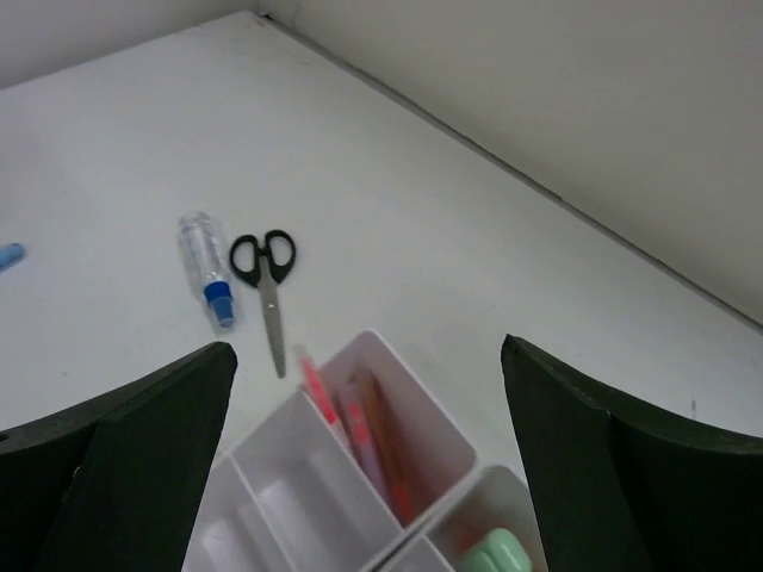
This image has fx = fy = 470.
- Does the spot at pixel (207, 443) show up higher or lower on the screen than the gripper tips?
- lower
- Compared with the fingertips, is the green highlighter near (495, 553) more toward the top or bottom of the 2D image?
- bottom
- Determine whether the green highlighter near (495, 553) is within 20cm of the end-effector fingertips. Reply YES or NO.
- YES
